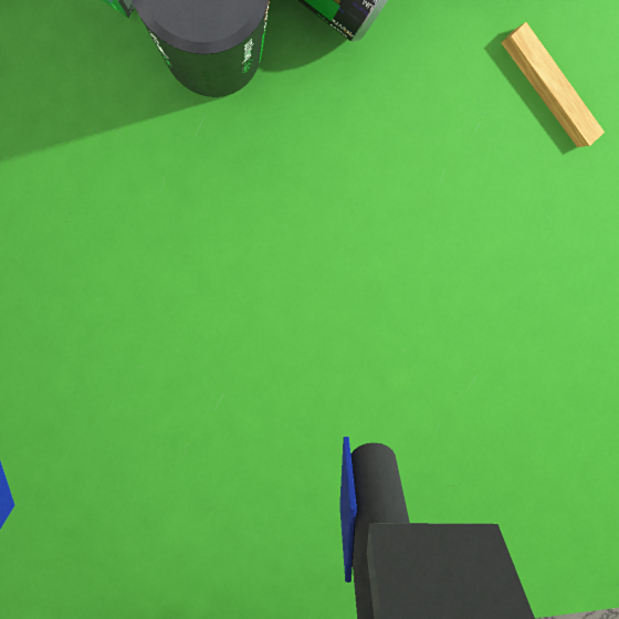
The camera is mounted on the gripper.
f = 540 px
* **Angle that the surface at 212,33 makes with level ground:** 0 deg
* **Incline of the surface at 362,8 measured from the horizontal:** 50 deg
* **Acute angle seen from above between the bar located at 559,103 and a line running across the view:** 47 deg
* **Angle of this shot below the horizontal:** 76 deg
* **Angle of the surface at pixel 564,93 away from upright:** 90 deg
